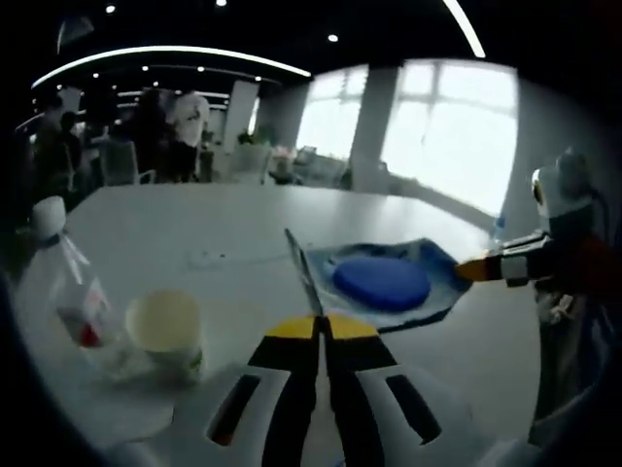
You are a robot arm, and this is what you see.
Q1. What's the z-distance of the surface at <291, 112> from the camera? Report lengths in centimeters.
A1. Approximately 430.8 centimeters.

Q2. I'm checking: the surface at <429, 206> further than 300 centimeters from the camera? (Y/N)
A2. N.

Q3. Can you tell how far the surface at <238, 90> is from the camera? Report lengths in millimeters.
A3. Approximately 4169 millimeters.

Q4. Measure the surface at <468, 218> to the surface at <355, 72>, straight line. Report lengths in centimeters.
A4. Approximately 297.2 centimeters.

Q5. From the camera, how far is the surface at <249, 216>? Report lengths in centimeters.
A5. Approximately 54.6 centimeters.

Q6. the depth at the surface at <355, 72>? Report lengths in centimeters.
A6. Approximately 279.7 centimeters.

